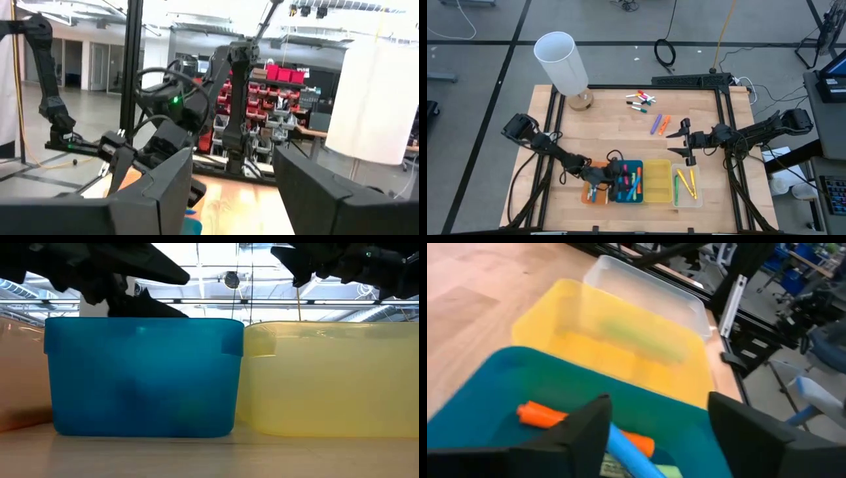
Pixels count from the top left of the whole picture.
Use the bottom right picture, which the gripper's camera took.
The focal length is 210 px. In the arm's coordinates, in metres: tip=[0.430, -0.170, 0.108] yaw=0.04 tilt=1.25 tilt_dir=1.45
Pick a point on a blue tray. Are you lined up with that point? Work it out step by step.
Blue tray: pixel (485, 393)
Where the gripper would land if it went straight down: (593, 476)
Gap right in the picture ≈ -0.097 m
Gap up in the picture ≈ 0.030 m
Picture right, in the arm's axes = (cos(yaw), sin(yaw)) = (cos(0.04), sin(0.04)) = (0.999, 0.040)
Picture up, in the arm's axes = (-sin(yaw), cos(yaw)) = (-0.040, 0.999)
Move = gap right × picture right + gap up × picture up = -0.097 × (0.999, 0.040) + 0.030 × (-0.040, 0.999) = (-0.098, 0.026) m
New position = tip + move = (0.430, -0.170) + (-0.098, 0.026) = (0.332, -0.144) m
Length of the move = √((-0.098)² + 0.026²) = 0.101 m
Lined up (within 0.02 m)? 0.101 ≥ 0.02, so no
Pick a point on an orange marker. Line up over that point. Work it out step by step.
Orange marker: pixel (541, 415)
Where the gripper would land if it went straight down: (593, 476)
Gap right in the picture ≈ -0.056 m
Gap up in the picture ≈ 0.032 m
Picture right, in the arm's axes = (cos(yaw), sin(yaw)) = (cos(0.04), sin(0.04)) = (0.999, 0.040)
Picture up, in the arm's axes = (-sin(yaw), cos(yaw)) = (-0.040, 0.999)
Move = gap right × picture right + gap up × picture up = -0.056 × (0.999, 0.040) + 0.032 × (-0.040, 0.999) = (-0.057, 0.030) m
New position = tip + move = (0.430, -0.170) + (-0.057, 0.030) = (0.373, -0.140) m
Length of the move = √((-0.057)² + 0.030²) = 0.064 m
Lined up before the move (within 0.02 m)? 0.064 ≥ 0.02, so no
